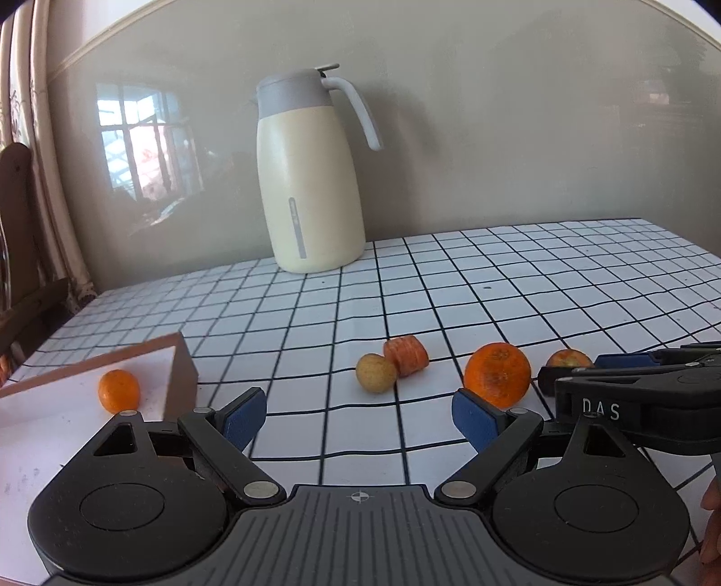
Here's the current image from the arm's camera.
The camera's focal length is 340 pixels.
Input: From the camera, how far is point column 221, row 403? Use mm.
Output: about 238 millimetres
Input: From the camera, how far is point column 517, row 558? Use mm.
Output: about 40 millimetres
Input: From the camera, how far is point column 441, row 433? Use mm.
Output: about 188 millimetres
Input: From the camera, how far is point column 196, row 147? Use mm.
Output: about 492 millimetres
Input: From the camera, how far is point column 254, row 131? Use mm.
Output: about 486 millimetres
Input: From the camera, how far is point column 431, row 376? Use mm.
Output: about 237 millimetres
